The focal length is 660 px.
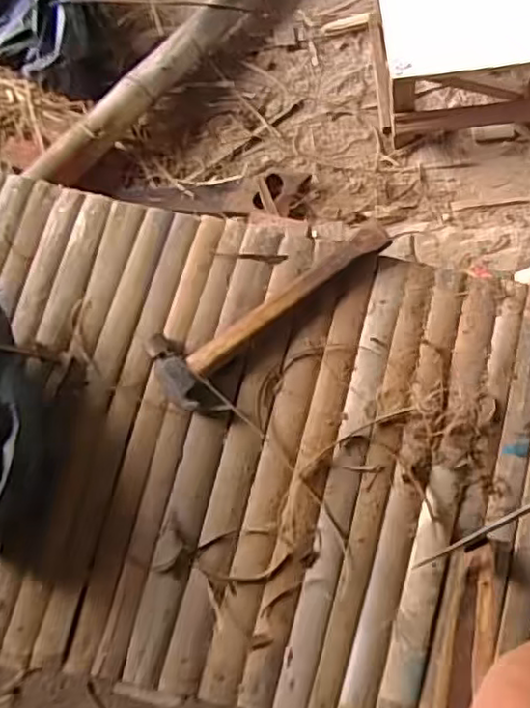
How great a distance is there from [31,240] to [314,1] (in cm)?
83.8

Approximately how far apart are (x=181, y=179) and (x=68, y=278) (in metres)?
0.571

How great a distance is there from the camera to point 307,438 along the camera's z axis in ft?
1.961

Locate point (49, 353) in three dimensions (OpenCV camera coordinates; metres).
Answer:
(-0.189, -0.006, 0.640)

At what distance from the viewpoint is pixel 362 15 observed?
46.79 inches

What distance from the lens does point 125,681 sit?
0.604 meters

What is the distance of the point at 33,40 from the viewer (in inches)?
47.95

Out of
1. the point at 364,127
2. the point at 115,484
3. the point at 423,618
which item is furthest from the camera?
the point at 364,127

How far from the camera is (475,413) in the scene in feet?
1.913

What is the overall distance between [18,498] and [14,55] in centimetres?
94.4

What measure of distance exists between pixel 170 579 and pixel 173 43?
922mm

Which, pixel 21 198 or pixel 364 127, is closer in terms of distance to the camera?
pixel 21 198

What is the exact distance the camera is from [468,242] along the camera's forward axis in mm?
1074

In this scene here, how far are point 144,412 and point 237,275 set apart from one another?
5.85 inches

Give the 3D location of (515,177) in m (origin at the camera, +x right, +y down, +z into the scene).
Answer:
(0.453, -0.321, 1.102)

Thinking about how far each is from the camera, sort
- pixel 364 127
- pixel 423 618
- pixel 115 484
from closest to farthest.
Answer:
1. pixel 423 618
2. pixel 115 484
3. pixel 364 127

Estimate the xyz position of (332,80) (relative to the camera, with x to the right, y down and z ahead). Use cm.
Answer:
(12.9, -52.0, 118.7)

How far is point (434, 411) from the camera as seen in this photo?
58.0 cm

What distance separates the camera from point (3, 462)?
1.904ft

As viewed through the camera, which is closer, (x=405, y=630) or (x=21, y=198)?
(x=405, y=630)

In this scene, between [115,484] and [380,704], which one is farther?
[115,484]

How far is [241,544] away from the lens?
0.597 meters

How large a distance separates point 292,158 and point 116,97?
12.27 inches
